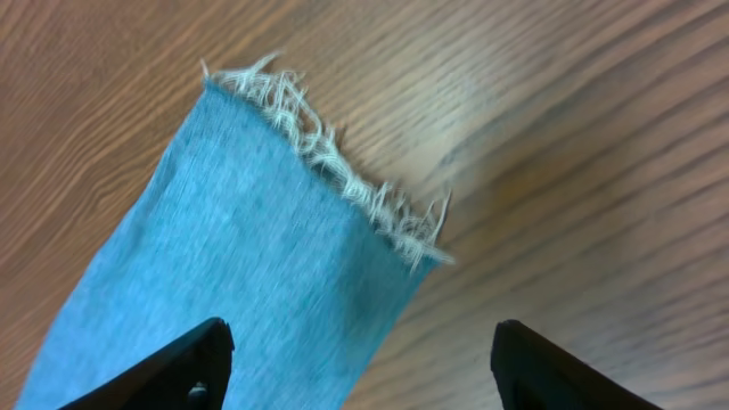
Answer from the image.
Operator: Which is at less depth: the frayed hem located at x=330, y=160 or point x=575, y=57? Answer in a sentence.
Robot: Point x=575, y=57 is the nearer one.
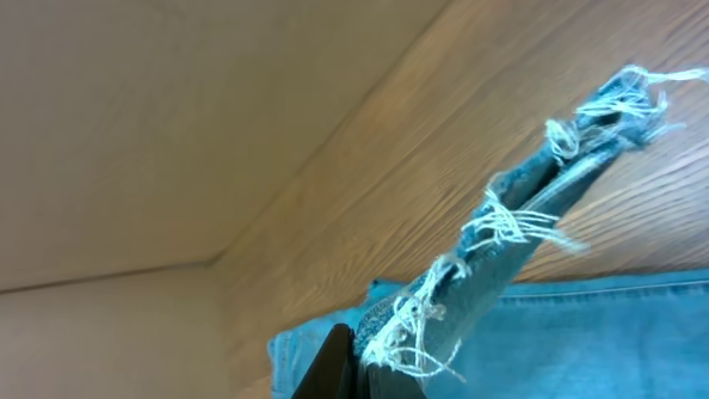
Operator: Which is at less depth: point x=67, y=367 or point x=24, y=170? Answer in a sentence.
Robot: Point x=24, y=170 is the nearer one.
